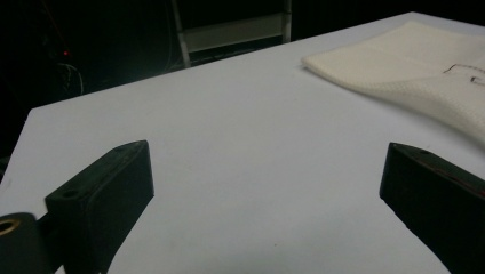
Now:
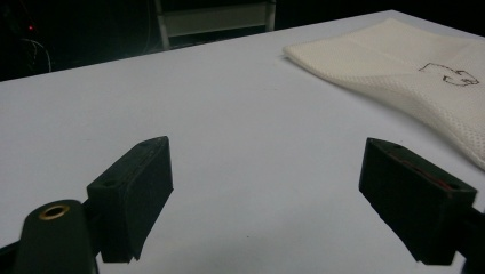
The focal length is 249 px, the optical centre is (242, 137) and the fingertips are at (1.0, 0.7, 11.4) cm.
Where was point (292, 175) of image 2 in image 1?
[313, 184]
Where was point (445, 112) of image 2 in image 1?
[475, 115]
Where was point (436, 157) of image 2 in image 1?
[469, 164]
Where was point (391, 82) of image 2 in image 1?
[414, 87]
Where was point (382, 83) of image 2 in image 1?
[404, 89]
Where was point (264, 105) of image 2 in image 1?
[284, 116]
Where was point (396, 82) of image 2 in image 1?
[419, 87]
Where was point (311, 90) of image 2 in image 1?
[331, 99]
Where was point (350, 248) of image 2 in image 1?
[378, 258]
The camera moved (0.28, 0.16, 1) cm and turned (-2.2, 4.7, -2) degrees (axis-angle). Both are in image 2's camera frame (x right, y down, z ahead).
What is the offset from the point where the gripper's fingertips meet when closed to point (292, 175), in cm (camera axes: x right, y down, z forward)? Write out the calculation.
Match in image 1: (313, 184)
Lens distortion: small
With the camera's turn undone = (313, 184) rotated by (2.2, -4.7, 2) degrees = (290, 175)
Shift in x = 290 − 292 = -2 px, too small to triangulate
Depth by eye ≈ 22.1 cm
Right of the camera = (x − centre x) × depth ÷ focal length = (292 − 242) × 22.1 ÷ 249 = 4.4 cm
Down from the camera = (y − centre y) × depth ÷ focal length = (175 − 137) × 22.1 ÷ 249 = 3.4 cm
From the fingertips = (right, down, depth) − fingertips = (4.4, 3.4, 22.1) − (1.0, 0.7, 11.4) = (3.4, 2.7, 10.7) cm
Would the fingertips close on that exact spot? no
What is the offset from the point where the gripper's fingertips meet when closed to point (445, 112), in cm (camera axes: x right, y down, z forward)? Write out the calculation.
Match in image 1: (475, 115)
Lens distortion: small
With the camera's turn undone = (475, 115) rotated by (2.2, -4.7, 2) degrees = (441, 114)
Shift in x = 441 − 445 = -4 px, too small to triangulate
Depth by eye ≈ 27.2 cm
Right of the camera ≈ 22.4 cm
Down from the camera ≈ -2.7 cm
From the fingertips = (right, down, depth) − fingertips = (22.4, -2.7, 27.2) − (1.0, 0.7, 11.4) = (21.4, -3.4, 15.8) cm
Would the fingertips close on that exact spot? no
